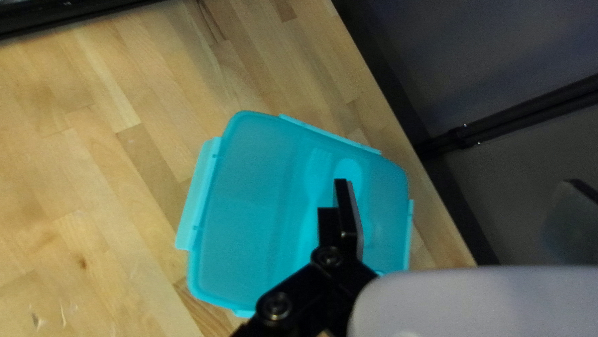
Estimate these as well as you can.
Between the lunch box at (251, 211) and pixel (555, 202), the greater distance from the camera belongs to the lunch box at (251, 211).
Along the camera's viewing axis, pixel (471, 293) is 7.4 cm out.
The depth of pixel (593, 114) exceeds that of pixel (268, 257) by 18.1 cm.
